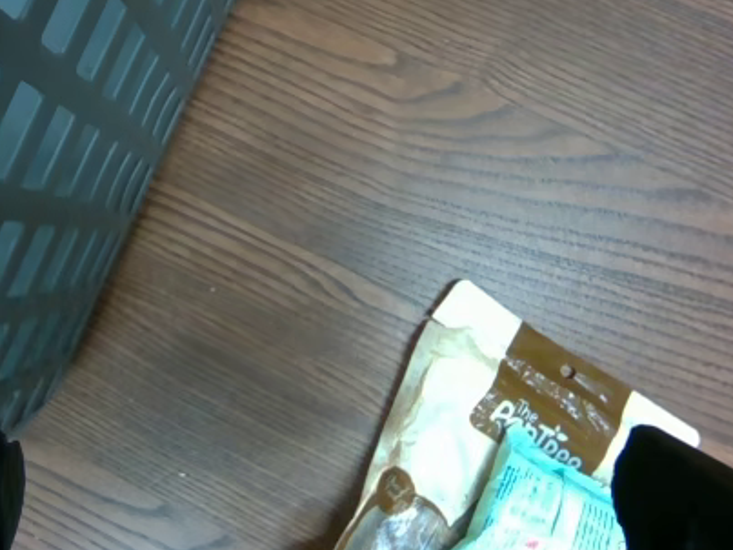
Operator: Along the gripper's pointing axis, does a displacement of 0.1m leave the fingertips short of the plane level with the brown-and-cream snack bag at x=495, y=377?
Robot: Yes.
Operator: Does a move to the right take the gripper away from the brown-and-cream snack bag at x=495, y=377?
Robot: No.
